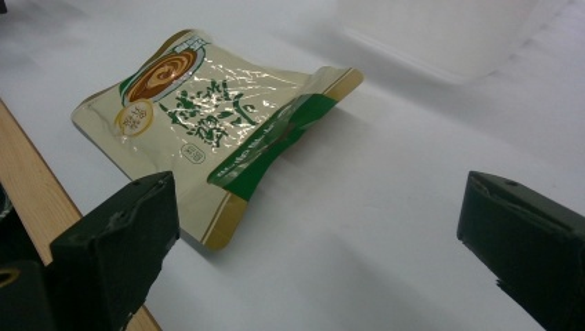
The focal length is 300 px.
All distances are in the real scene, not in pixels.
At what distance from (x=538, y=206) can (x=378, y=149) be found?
112mm

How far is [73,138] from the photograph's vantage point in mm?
209

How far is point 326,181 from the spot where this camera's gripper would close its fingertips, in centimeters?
5.9

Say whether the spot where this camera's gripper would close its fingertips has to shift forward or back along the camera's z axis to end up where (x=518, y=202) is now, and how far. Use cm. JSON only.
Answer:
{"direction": "back", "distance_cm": 4.0}

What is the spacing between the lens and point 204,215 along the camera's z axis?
145 millimetres

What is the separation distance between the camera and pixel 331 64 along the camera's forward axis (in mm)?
230

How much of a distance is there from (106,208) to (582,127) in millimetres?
243

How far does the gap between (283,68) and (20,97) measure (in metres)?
0.215

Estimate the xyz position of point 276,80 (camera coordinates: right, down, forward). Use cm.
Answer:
(-1.0, -6.0, 21.1)

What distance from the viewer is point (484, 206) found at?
0.079 metres

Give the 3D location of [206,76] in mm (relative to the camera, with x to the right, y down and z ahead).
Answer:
(-60, -63, 209)

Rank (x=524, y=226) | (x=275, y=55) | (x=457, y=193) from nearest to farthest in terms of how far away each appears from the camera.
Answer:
(x=524, y=226)
(x=457, y=193)
(x=275, y=55)

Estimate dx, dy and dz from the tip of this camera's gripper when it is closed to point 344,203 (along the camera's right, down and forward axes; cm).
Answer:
(2.0, 1.2, 4.9)

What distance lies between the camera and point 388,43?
8.98 inches

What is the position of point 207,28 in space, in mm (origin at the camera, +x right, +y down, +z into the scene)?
(-77, -128, 275)

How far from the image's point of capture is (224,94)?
20.4 cm

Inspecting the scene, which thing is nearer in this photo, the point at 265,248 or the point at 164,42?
the point at 265,248

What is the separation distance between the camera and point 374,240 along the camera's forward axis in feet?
0.489

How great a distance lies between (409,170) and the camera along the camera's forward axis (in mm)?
170

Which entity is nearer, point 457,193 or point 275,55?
point 457,193

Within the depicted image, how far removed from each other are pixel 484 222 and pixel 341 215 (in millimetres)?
83

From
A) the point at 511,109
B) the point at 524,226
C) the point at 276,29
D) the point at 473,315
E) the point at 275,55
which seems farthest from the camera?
the point at 276,29

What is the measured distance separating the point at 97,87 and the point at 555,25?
1.194ft

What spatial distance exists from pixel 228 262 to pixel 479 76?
0.653ft

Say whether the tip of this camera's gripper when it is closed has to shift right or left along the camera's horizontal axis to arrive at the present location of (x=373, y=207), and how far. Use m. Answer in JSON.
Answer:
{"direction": "right", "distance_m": 0.034}

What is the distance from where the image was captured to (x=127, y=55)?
262 mm

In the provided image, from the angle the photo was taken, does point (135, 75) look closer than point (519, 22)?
No
